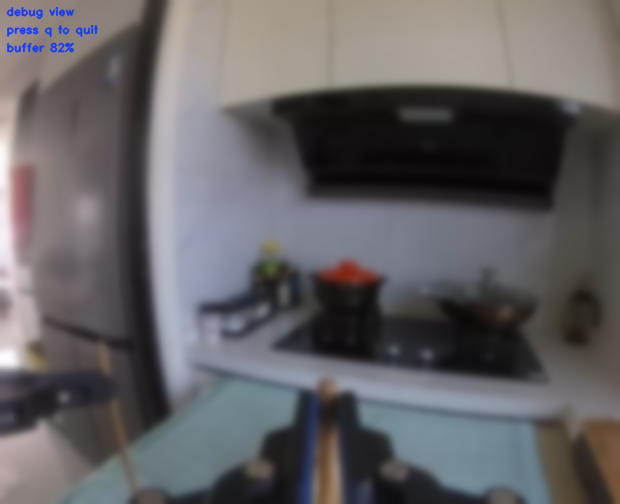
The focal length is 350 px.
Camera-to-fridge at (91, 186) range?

Approximately 99.4 centimetres

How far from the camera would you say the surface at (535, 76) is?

Approximately 70.8 centimetres

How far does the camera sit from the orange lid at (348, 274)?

Approximately 103.0 centimetres

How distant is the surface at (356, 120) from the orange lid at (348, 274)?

Approximately 49.1 centimetres

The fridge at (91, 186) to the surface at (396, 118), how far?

Approximately 99.6 centimetres

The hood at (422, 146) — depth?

Approximately 104.7 centimetres

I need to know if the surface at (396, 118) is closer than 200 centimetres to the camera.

Yep

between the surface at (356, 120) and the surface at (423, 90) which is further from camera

The surface at (356, 120)

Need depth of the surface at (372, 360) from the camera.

Approximately 86.1 centimetres

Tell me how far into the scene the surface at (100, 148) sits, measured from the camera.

Approximately 96.1 centimetres

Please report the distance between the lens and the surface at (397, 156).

Approximately 109.5 centimetres

